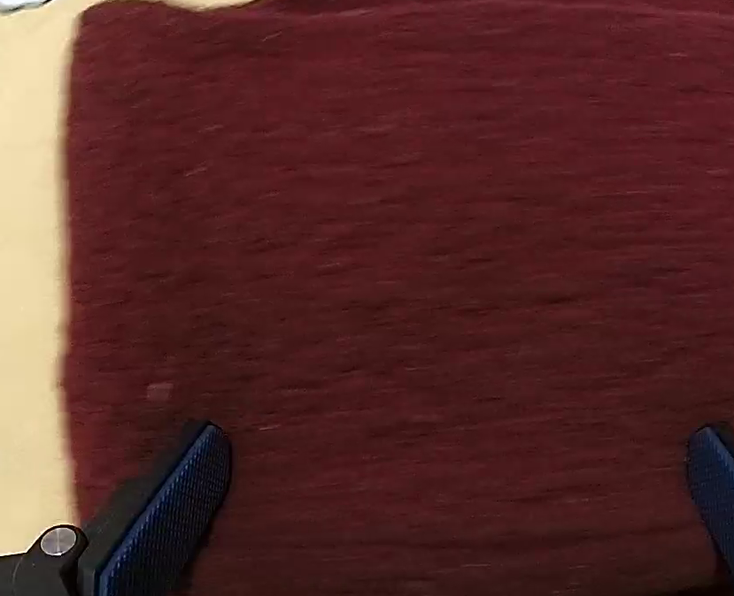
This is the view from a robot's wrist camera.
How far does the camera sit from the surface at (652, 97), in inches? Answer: 5 in.
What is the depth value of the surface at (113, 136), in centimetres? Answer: 15 cm.
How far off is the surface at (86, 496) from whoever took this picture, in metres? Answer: Close to 0.12 m.
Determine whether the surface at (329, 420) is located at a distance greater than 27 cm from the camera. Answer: No.
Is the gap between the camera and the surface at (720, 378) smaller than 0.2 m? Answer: Yes.
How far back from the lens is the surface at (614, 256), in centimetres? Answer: The surface at (614, 256) sits about 11 cm away.
